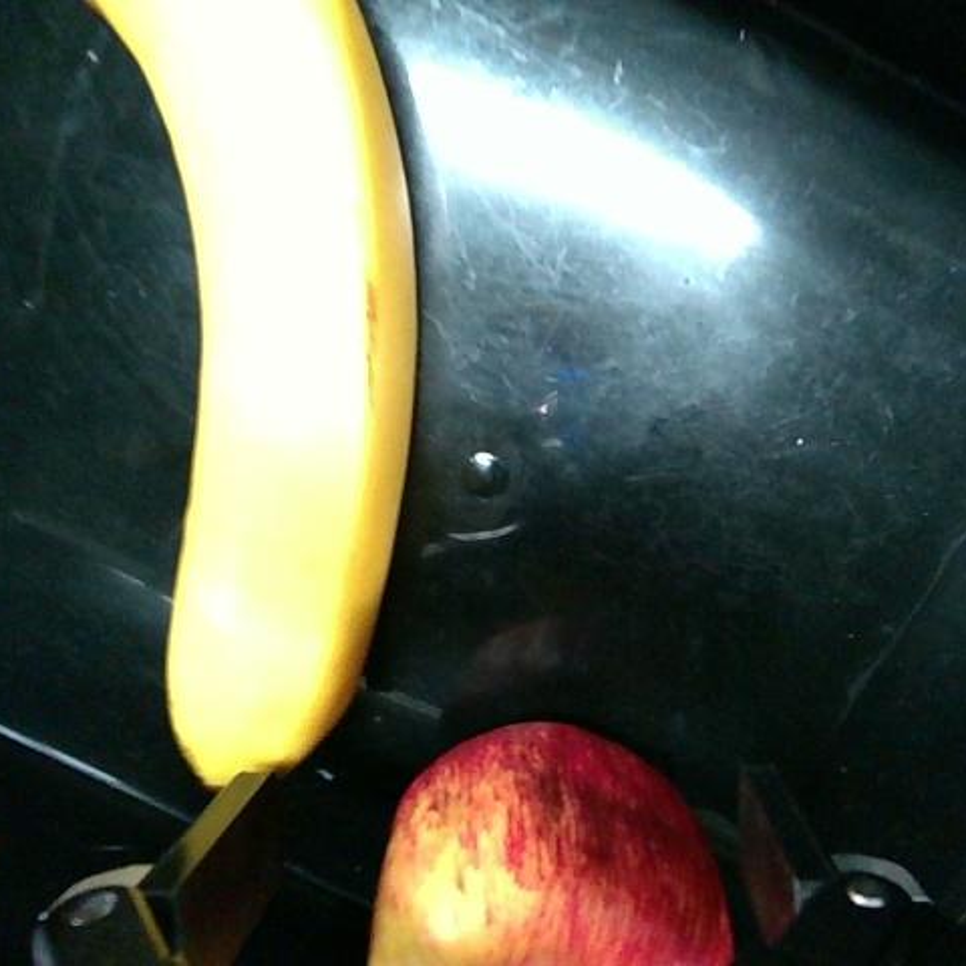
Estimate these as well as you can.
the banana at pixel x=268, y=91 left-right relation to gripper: left
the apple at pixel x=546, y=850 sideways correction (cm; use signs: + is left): -0.7
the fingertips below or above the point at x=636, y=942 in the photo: above
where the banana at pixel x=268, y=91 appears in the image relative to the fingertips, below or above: above
